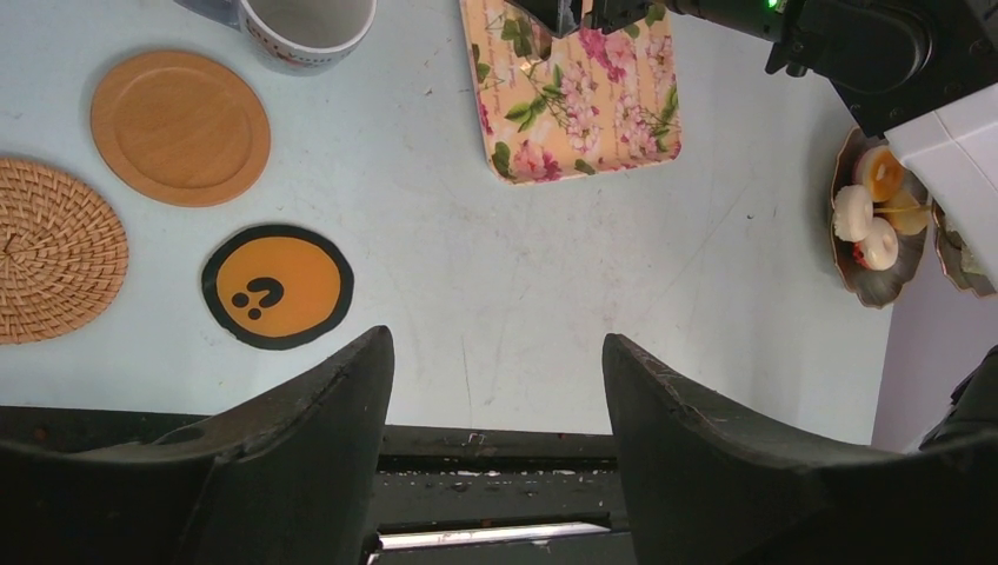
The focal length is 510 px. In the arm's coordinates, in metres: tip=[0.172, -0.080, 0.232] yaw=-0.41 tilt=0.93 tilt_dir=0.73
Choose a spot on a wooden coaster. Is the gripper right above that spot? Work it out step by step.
Wooden coaster: pixel (178, 117)
Where the gripper would land: (339, 290)
Offset right in the picture ~ -0.091 m
Offset up in the picture ~ 0.106 m
Picture right, in the arm's axes = (cos(yaw), sin(yaw)) = (cos(-0.41), sin(-0.41)) = (0.917, -0.399)
Picture up, in the arm's axes = (-sin(yaw), cos(yaw)) = (0.399, 0.917)
Move = offset right * picture right + offset up * picture up = -0.091 * (0.917, -0.399) + 0.106 * (0.399, 0.917) = (-0.041, 0.134) m
Target = tip + move = (0.172, -0.080) + (-0.041, 0.134) = (0.131, 0.054) m
Length of the move = sqrt((-0.041)**2 + 0.134**2) = 0.140 m
Lined up (within 0.02 m)? 0.140 >= 0.02, so no
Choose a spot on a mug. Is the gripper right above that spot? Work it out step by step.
Mug: pixel (324, 28)
Where the gripper would land: (339, 290)
Offset right in the picture ~ -0.011 m
Offset up in the picture ~ 0.163 m
Picture right, in the arm's axes = (cos(yaw), sin(yaw)) = (cos(-0.41), sin(-0.41)) = (0.917, -0.399)
Picture up, in the arm's axes = (-sin(yaw), cos(yaw)) = (0.399, 0.917)
Move = offset right * picture right + offset up * picture up = -0.011 * (0.917, -0.399) + 0.163 * (0.399, 0.917) = (0.055, 0.154) m
Target = tip + move = (0.172, -0.080) + (0.055, 0.154) = (0.227, 0.074) m
Length of the move = sqrt(0.055**2 + 0.154**2) = 0.164 m
Lined up (within 0.02 m)? 0.164 >= 0.02, so no
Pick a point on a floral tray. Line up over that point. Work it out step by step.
Floral tray: pixel (577, 93)
Where the gripper would land: (339, 290)
Offset right in the picture ~ 0.202 m
Offset up in the picture ~ 0.161 m
Picture right, in the arm's axes = (cos(yaw), sin(yaw)) = (cos(-0.41), sin(-0.41)) = (0.917, -0.399)
Picture up, in the arm's axes = (-sin(yaw), cos(yaw)) = (0.399, 0.917)
Move = offset right * picture right + offset up * picture up = 0.202 * (0.917, -0.399) + 0.161 * (0.399, 0.917) = (0.249, 0.067) m
Target = tip + move = (0.172, -0.080) + (0.249, 0.067) = (0.421, -0.013) m
Length of the move = sqrt(0.249**2 + 0.067**2) = 0.258 m
Lined up to begin with (within 0.02 m)? 0.258 >= 0.02, so no
